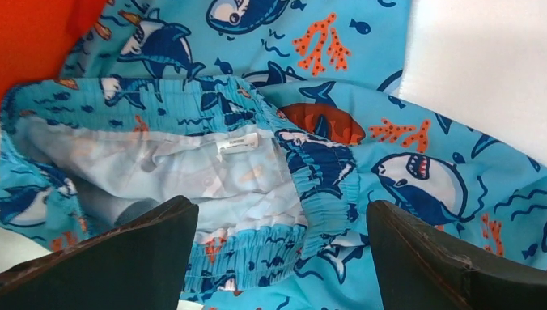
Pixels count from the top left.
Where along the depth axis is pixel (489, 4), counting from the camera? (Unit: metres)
0.231 metres

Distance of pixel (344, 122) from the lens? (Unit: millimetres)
249 millimetres

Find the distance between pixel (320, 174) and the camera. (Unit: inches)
7.8 inches

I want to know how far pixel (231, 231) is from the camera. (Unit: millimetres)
281 millimetres

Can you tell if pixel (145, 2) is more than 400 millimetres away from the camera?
no

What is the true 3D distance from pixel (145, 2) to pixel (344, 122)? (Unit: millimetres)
187 millimetres

